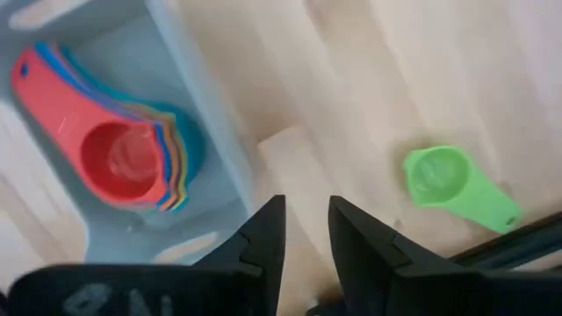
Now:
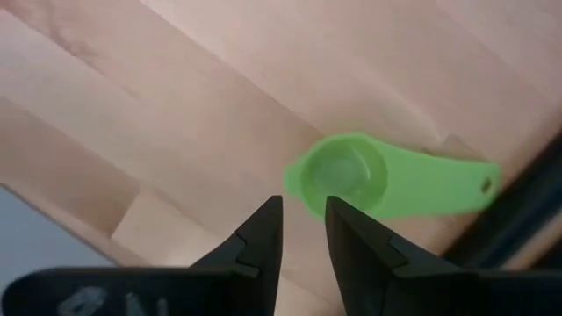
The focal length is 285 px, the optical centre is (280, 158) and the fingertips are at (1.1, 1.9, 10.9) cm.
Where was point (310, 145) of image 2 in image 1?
[430, 146]
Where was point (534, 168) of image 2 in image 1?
[541, 223]
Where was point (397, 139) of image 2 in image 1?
[478, 163]
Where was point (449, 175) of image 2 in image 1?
[495, 204]
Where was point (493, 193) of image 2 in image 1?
[511, 229]
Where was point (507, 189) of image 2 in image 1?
[519, 230]
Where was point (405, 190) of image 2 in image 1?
[468, 199]
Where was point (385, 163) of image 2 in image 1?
[467, 175]
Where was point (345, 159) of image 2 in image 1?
[450, 161]
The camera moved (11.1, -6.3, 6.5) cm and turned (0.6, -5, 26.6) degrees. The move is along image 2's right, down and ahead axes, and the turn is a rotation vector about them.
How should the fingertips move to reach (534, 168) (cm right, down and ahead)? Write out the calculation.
Match in image 1: (541, 223)
Lens distortion: small
Without the rotation = (541, 223) rotated by (-0.6, 5, -26.6) degrees = (593, 91)
Parallax in y = 91 - 168 = -77 px
Pixels from centre = 91 - 158 = -67 px
Depth = (focal length × move down - pixels from centre × move ahead) / parallax = (285 × (-6.3) - (-67) × 6.5) / (-77) = (-1795.5 - (-435.5)) / (-77) = -1360 / (-77) = 17.7 cm
Right of the camera ≈ 16.0 cm
Down from the camera ≈ 0.6 cm
From the fingertips = (right, down, depth) - fingertips = (16.0, 0.6, 17.7) - (1.1, 1.9, 10.9) = (14.9, -1.3, 6.8) cm
Between the fingers? no
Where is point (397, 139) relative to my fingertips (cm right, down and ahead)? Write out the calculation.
Match in image 1: (478, 163)
Lens distortion: small
Without the rotation = (478, 163) rotated by (-0.6, 5, -26.6) degrees = (496, 65)
Parallax in x = 496 - 397 = 99 px
Pixels from centre = 496 - 280 = 216 px
Depth = (focal length × move right - pixels from centre × move ahead) / parallax = (285 × 11.1 - 216 × 6.5) / 99 = (3163.5 - 1404) / 99 = 1759.5 / 99 = 17.8 cm
Right of the camera = (x - centre x) × depth / focal length = (397 - 280) × 17.8 / 285 = 7.3 cm
Down from the camera = (y - centre y) × depth / focal length = (139 - 158) × 17.8 / 285 = -1.2 cm
From the fingertips = (right, down, depth) - fingertips = (7.3, -1.2, 17.8) - (1.1, 1.9, 10.9) = (6.2, -3.1, 6.9) cm
Between the fingers? no
